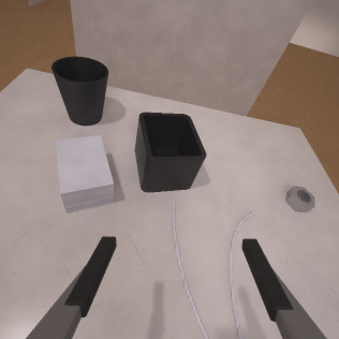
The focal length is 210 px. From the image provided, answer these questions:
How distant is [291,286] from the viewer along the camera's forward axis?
272 millimetres

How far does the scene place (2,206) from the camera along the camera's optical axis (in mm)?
264

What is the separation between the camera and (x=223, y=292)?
0.25 meters

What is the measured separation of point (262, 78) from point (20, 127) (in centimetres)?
74.5

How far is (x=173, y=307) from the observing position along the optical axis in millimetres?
234

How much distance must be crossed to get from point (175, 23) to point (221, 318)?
0.72m

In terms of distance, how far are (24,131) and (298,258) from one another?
1.484ft

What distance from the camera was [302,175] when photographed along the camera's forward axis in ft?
1.35

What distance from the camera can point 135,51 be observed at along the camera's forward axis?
688mm

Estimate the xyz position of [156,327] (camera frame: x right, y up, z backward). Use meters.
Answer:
(-0.012, -0.157, -0.221)

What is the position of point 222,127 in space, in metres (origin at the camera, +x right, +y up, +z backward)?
(0.119, 0.096, -0.457)

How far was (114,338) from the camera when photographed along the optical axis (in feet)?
0.69

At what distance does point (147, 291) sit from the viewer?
0.783 ft

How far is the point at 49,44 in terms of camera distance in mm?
2009

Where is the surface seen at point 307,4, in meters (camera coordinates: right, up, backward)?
(0.394, 0.473, -0.559)
